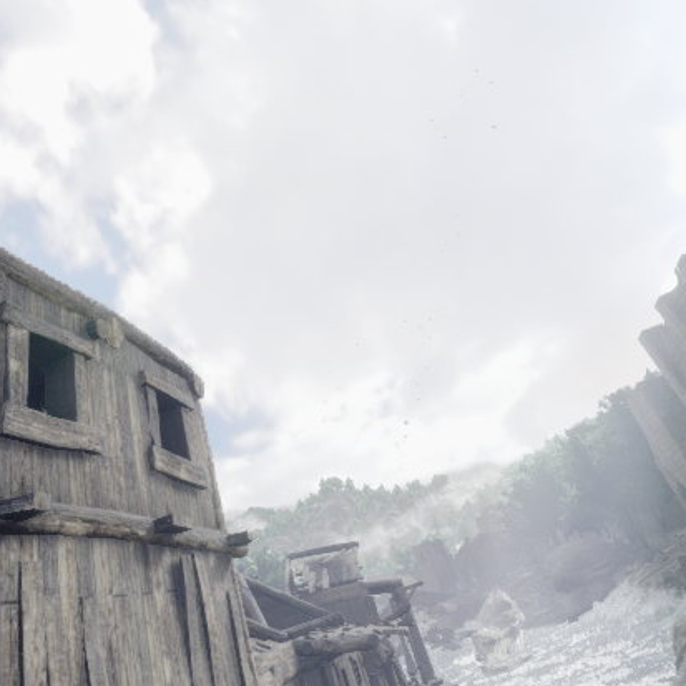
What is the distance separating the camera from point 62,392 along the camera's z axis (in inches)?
241

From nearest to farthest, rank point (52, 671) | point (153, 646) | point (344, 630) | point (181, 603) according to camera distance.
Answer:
1. point (52, 671)
2. point (153, 646)
3. point (181, 603)
4. point (344, 630)

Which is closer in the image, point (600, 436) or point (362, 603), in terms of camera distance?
point (362, 603)

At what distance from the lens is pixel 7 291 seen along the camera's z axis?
569cm

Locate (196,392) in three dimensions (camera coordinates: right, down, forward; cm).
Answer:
(-245, 75, 911)

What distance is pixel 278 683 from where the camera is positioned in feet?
47.1

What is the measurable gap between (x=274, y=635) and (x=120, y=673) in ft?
41.1

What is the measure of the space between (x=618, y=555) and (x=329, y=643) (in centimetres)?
4848

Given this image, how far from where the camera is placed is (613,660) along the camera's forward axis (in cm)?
3003

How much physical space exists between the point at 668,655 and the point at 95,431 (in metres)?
30.0

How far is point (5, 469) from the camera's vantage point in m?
4.85

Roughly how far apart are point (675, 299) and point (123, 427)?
2833cm

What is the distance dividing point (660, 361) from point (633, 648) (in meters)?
15.1

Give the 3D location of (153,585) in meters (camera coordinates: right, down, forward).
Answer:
(-2.06, 2.55, 6.20)

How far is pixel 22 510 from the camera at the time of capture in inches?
174

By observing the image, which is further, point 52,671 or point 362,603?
point 362,603

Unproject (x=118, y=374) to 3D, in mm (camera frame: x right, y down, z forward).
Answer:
(-2957, 350, 7117)

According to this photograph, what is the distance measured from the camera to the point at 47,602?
4679mm

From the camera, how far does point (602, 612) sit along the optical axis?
42.9m

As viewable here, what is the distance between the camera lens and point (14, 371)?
5292 mm

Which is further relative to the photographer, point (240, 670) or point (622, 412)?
point (622, 412)

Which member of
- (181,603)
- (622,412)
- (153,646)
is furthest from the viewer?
(622,412)

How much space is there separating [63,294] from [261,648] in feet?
39.2
